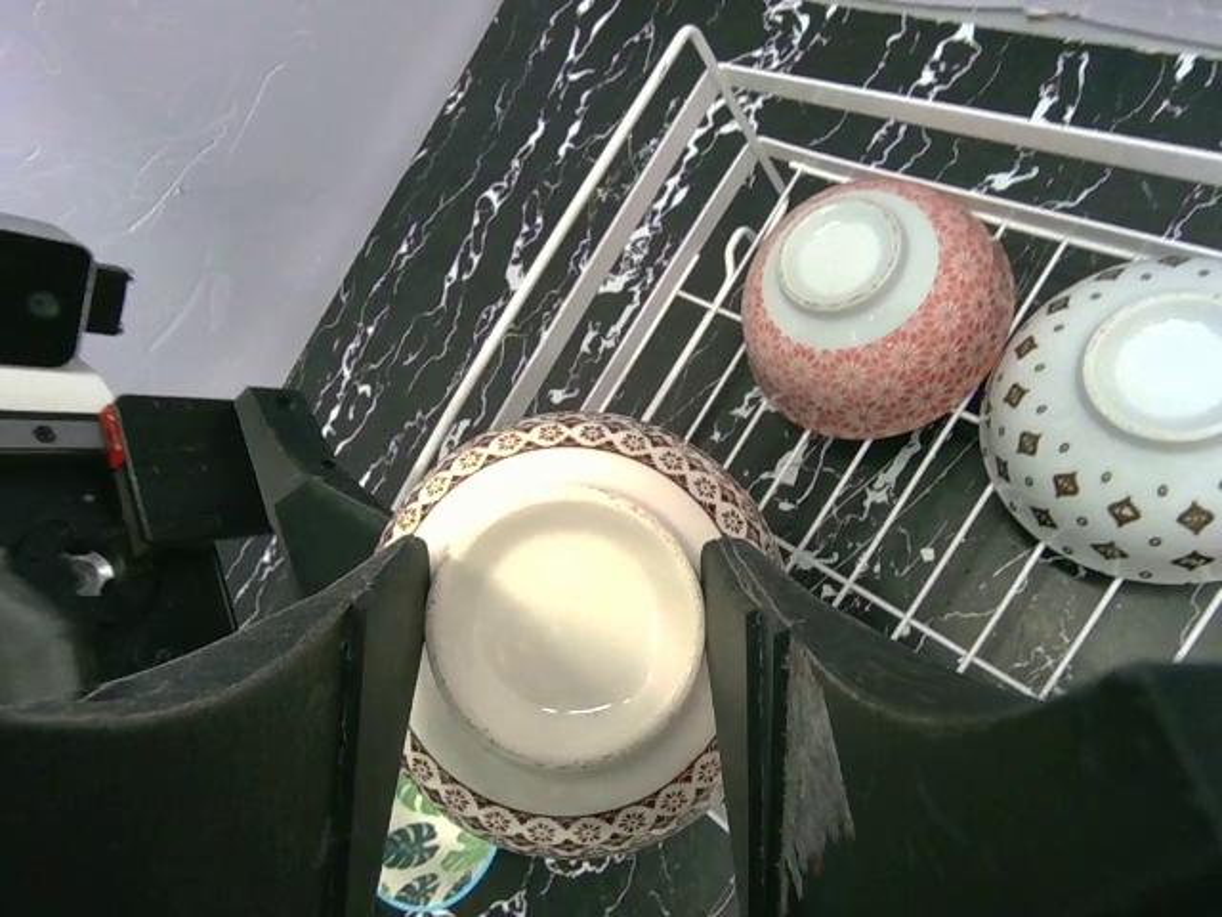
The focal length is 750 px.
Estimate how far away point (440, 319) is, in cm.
54.9
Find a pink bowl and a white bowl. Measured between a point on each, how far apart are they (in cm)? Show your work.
Pink bowl: pixel (875, 306), depth ~ 28.4 cm
White bowl: pixel (1117, 421), depth ~ 22.8 cm
Gap in the image plane ~ 7.2 cm
Depth gap = 28.4 - 22.8 = 5.6 cm
Total distance = sqrt(gap in the image plane**2 + depth gap**2) = sqrt(7.2**2 + 5.6**2) = 9.1 cm
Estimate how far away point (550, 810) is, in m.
0.150
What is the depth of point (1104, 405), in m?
0.231
